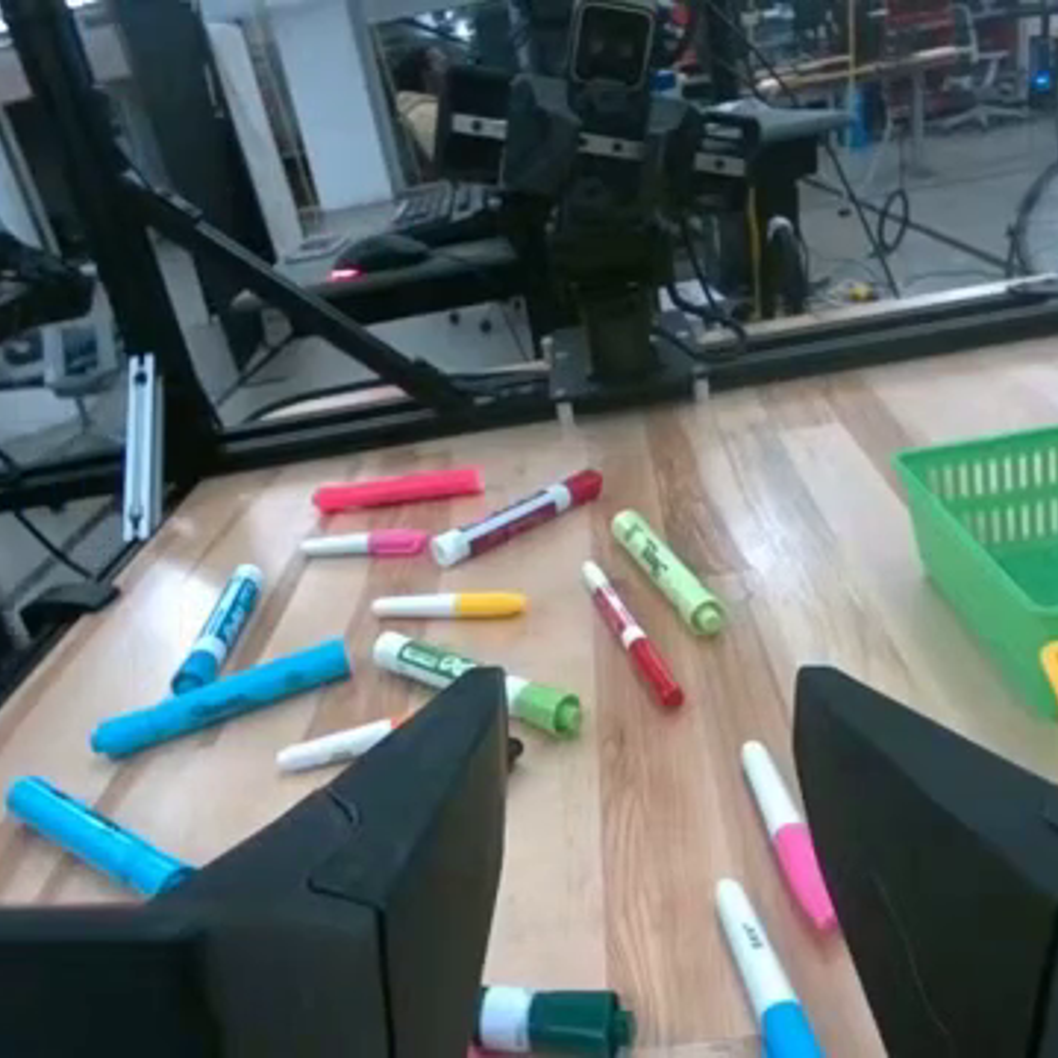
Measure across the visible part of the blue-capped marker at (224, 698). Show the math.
Real size ≈ 12.0 cm
Endpoints: (91, 746), (346, 655)
Apparent size = sqrt((346 - 91)^2 + (746 - 655)^2) = 271 px
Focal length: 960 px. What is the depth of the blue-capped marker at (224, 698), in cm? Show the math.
Distance = focal length * real size / apparent size = 960 * 12.0 / 271 = 42.5 cm
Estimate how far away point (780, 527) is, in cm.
52.6
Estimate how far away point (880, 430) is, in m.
0.62
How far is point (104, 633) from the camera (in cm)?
56.1
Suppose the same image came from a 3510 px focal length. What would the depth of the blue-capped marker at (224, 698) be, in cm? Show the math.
Distance = focal length * real size / apparent size = 3510 * 12.0 / 271 = 155.4 cm
